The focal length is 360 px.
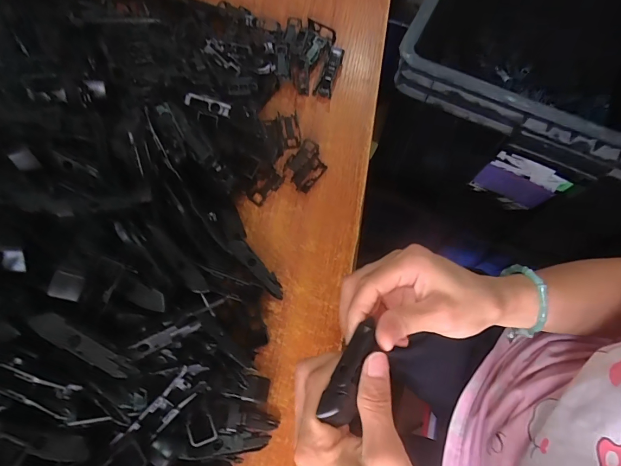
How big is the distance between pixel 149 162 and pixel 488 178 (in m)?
0.434

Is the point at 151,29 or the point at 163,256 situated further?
the point at 151,29

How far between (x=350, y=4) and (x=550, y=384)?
462mm

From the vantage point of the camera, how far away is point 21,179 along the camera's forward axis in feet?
0.855

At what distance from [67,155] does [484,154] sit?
456 millimetres

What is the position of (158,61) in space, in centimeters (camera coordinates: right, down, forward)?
(-13.6, -15.3, 32.1)

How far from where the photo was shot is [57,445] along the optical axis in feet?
0.717

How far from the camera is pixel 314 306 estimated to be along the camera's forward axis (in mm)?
316

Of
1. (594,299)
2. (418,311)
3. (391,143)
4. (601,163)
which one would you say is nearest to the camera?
(418,311)

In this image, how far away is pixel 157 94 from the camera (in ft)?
1.014

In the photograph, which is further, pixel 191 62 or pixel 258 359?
pixel 191 62

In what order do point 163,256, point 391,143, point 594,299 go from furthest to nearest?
point 391,143
point 594,299
point 163,256

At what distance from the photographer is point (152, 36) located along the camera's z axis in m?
0.336

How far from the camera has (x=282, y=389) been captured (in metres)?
0.293

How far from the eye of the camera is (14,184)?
0.841ft

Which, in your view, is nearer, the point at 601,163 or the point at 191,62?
the point at 191,62

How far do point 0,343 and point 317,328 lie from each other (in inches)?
8.33

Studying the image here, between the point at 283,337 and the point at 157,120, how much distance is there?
0.207 m

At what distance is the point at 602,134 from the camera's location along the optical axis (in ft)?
1.158

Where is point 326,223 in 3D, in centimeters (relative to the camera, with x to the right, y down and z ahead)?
(1.5, -0.9, 34.2)

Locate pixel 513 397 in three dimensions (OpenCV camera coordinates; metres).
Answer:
(0.192, 0.155, 0.341)

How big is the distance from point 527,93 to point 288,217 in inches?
27.15

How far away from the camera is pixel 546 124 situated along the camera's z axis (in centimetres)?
38.2
